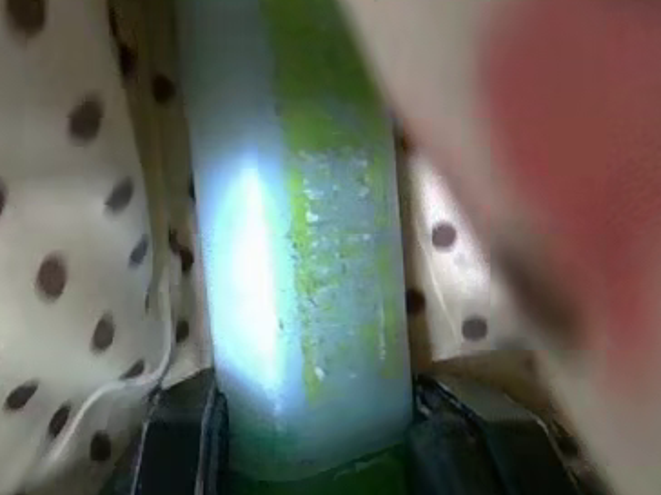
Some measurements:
what depth is the surface at 17,283 at
1: 12.1cm
2: 20.3cm
3: 7.2cm
3

what depth is the green marker at 302,358 at
1: 14.9cm
2: 26.7cm
3: 8.3cm
4: 47.7cm
3

what depth is the surface at 242,374 at
1: 38.4cm
2: 8.4cm
3: 17.9cm
2

what depth is the surface at 282,363 at
1: 3.9cm
2: 8.3cm
2

what depth is the surface at 20,283 at
1: 7.2cm
2: 13.4cm
1

what depth is the surface at 233,142 at
1: 22.5cm
2: 8.1cm
3: 13.5cm
4: 37.4cm
2

Depth reading at the surface at 255,358?
1: 4.1cm
2: 8.3cm
3: 16.7cm
4: 33.8cm
2

